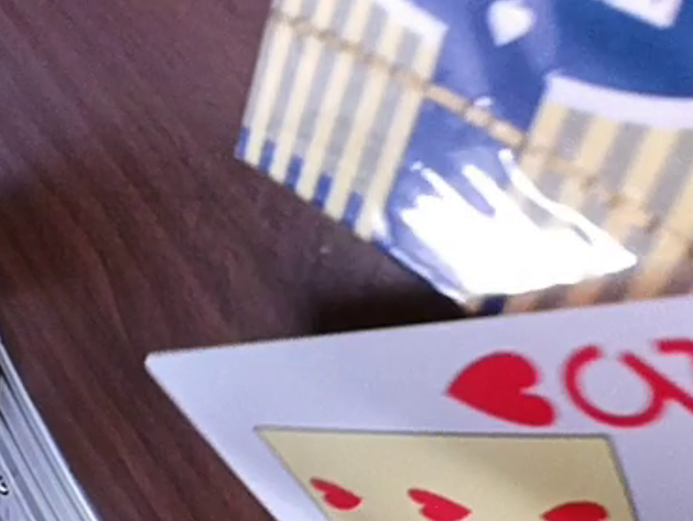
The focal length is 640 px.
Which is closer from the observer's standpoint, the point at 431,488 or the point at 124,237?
the point at 431,488

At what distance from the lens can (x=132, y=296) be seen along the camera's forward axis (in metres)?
0.151

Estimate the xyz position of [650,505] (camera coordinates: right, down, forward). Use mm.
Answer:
(35, 26, 63)

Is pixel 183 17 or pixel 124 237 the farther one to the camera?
pixel 124 237

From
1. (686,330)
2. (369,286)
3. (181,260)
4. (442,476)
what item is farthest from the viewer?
(181,260)

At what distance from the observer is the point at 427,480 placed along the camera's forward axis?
8.2 centimetres

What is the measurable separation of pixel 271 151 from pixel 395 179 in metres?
0.020

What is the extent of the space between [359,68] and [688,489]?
0.059m

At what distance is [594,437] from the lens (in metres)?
0.062

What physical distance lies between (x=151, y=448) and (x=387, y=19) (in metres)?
0.135

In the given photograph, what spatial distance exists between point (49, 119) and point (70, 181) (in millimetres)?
21

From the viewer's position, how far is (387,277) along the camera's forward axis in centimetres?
9.9

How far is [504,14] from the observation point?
0.058 meters

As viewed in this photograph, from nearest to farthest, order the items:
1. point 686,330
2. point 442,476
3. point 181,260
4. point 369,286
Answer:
point 686,330, point 442,476, point 369,286, point 181,260

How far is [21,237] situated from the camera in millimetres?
194

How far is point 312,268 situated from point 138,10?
0.072 m

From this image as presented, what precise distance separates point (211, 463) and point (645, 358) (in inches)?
4.46

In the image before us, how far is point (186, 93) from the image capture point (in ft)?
0.402

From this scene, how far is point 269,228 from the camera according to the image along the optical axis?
11.4cm

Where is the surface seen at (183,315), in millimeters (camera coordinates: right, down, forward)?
(-36, 12, 138)

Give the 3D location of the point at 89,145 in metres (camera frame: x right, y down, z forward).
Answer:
(-0.065, -0.030, 0.152)

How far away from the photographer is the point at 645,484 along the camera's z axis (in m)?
0.062

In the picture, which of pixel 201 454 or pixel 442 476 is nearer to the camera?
pixel 442 476
